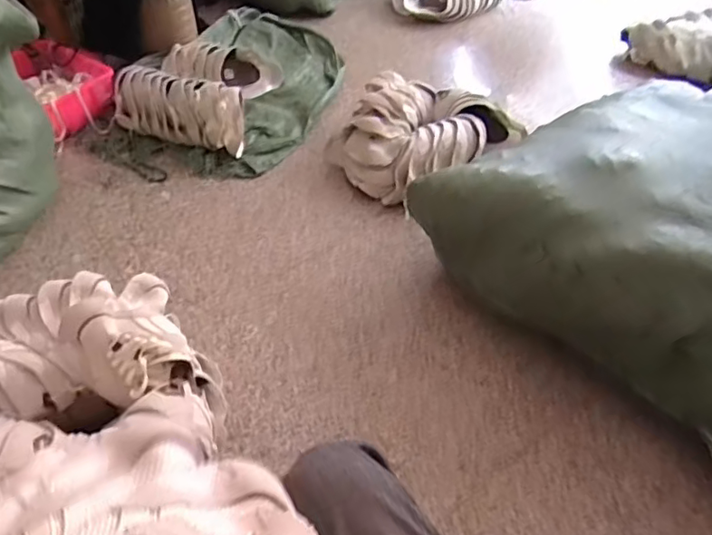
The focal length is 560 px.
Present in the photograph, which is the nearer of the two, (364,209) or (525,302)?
(525,302)

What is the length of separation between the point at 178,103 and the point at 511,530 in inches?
51.68

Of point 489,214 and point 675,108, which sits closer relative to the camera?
point 489,214

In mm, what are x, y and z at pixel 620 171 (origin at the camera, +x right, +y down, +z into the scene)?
(508, -184, 1076)

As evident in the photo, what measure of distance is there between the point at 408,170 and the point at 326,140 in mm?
297

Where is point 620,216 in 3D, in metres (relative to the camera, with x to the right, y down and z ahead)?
(0.484, -0.093, 1.022)

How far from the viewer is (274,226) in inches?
54.40

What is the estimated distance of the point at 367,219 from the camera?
1.417 metres

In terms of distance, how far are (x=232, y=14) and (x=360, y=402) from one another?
5.268 feet

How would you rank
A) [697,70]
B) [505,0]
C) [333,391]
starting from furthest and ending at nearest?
1. [505,0]
2. [697,70]
3. [333,391]

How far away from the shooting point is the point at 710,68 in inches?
86.35

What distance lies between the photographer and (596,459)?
3.226 ft

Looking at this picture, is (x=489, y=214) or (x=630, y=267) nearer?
(x=630, y=267)

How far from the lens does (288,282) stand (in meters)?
1.258

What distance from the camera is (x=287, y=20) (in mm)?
2219

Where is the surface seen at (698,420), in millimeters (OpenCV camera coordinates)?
(582, 259, 950)

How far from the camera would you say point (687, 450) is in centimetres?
96.7

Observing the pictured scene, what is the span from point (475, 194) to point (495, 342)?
0.308 m

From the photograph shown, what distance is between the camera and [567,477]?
962 mm

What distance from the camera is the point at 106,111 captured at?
5.311 ft

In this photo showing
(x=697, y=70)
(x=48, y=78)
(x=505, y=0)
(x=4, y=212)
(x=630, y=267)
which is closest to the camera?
(x=630, y=267)

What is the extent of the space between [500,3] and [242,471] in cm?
259.1

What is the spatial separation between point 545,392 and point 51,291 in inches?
35.05
